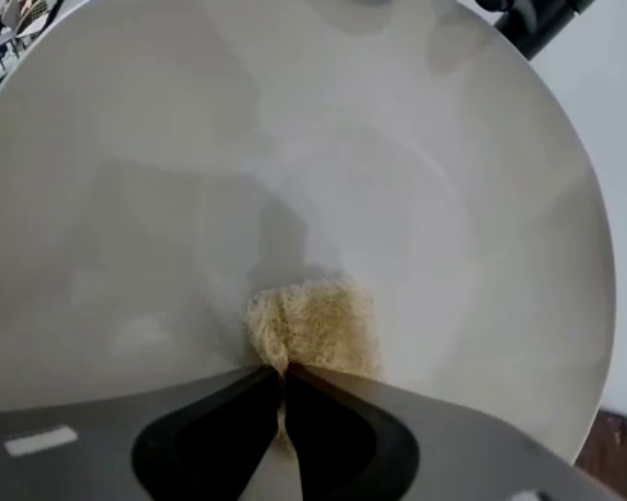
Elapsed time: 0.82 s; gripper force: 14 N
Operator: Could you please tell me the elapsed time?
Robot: The elapsed time is 0.82 s.
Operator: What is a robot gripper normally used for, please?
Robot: Grasping and holding objects.
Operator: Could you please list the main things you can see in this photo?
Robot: There is a large round pale dish, a beige fibrous pad and a black two-fingered gripper.
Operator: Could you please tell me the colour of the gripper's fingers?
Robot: Black.
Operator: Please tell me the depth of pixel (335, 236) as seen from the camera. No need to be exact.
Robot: The depth is 116 millimeters.
